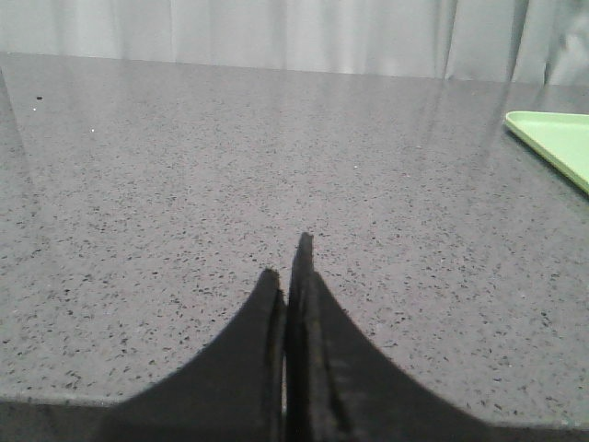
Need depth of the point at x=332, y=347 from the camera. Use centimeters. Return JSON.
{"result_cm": 8.0}

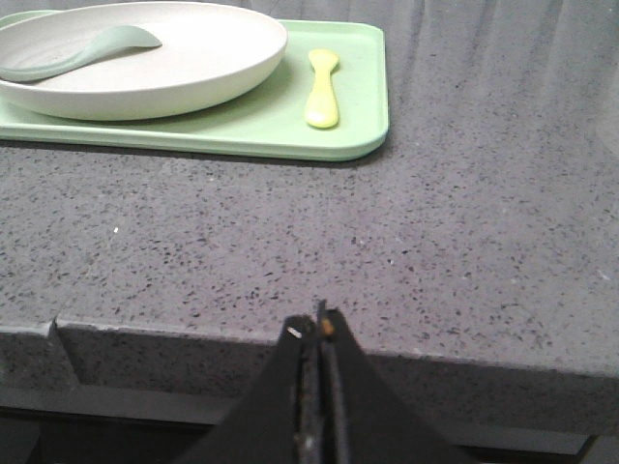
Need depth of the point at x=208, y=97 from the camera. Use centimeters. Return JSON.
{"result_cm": 29.9}

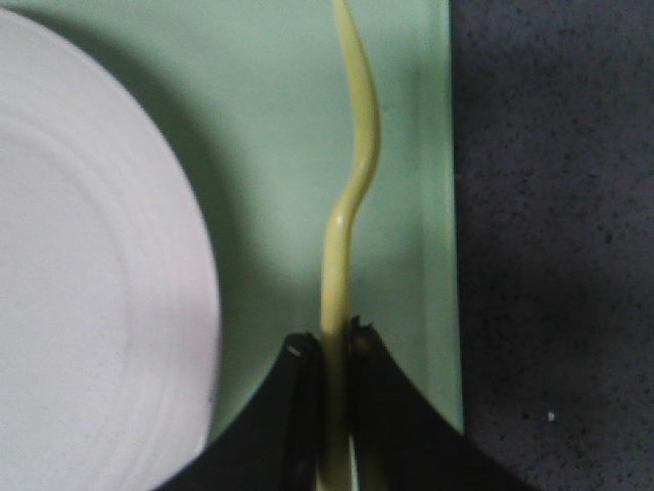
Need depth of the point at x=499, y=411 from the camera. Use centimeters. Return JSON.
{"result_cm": 18.0}

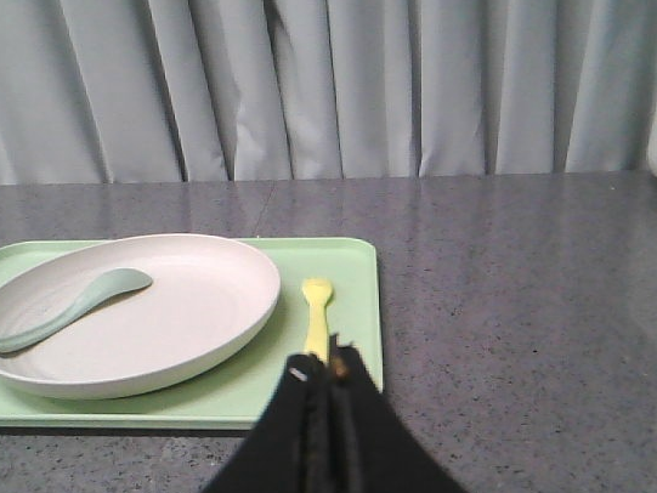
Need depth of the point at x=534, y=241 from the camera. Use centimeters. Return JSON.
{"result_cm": 59.8}

